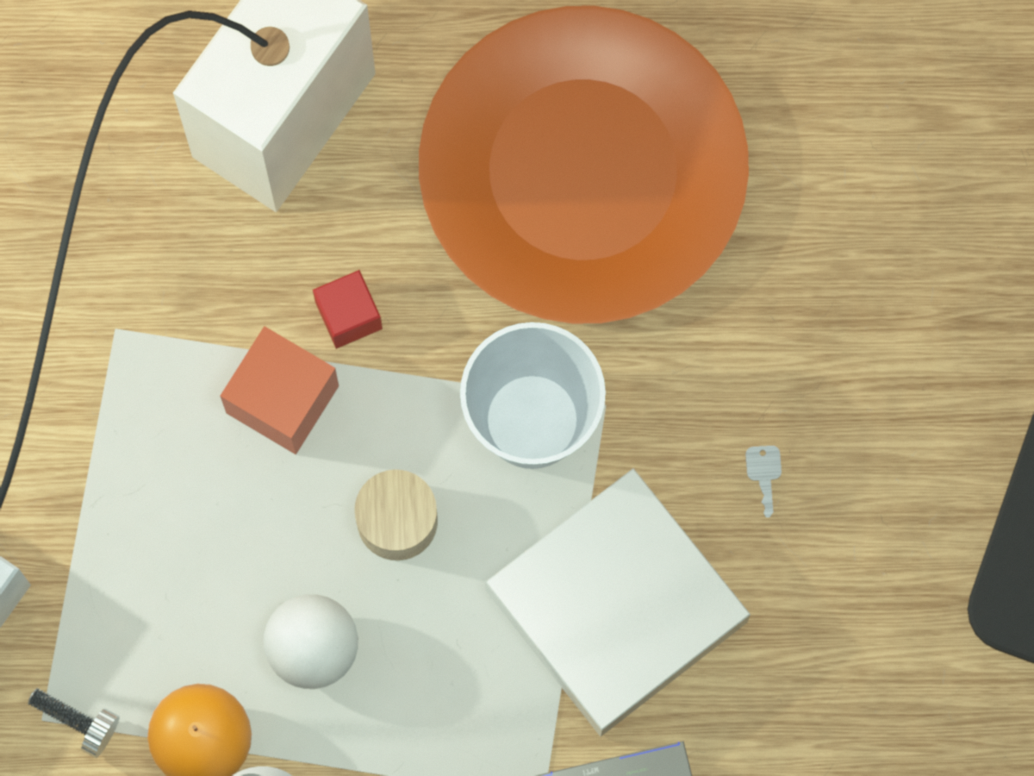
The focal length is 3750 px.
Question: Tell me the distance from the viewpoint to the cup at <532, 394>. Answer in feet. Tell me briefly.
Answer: The range from the camera to the cup at <532, 394> is 7.6 ft.

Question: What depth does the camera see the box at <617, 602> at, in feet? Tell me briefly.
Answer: The depth of the box at <617, 602> is 7.4 ft.

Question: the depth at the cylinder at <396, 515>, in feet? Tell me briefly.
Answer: The camera is separated from the cylinder at <396, 515> by 7.4 ft.

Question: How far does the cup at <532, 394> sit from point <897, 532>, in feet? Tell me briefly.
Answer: The estimated distance from the cup at <532, 394> to point <897, 532> is 0.8 ft.

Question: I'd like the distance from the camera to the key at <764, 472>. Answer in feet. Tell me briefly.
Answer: The key at <764, 472> lies at roughly 7.5 ft from the camera.

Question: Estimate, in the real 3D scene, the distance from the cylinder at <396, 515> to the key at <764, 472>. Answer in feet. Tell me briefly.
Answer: The key at <764, 472> lies at a distance from the cylinder at <396, 515> of about 0.8 ft.

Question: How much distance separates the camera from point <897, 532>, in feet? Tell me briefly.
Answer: The z-distance from the camera to point <897, 532> is 7.5 ft.

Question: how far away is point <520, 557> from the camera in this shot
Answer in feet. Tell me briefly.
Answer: From where the picture was taken, point <520, 557> is about 7.4 ft away.

